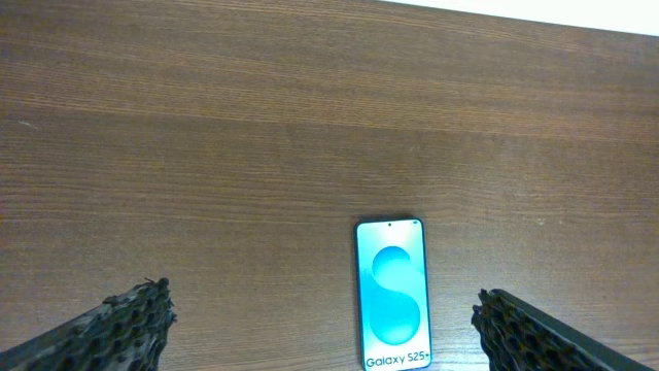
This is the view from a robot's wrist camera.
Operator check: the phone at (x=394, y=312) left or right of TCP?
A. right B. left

A. right

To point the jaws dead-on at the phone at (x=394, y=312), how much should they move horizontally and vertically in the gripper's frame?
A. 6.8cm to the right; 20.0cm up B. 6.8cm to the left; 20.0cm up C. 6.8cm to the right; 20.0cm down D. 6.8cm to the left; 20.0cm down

C. 6.8cm to the right; 20.0cm down

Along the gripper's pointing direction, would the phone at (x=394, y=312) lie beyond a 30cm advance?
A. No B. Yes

A. No

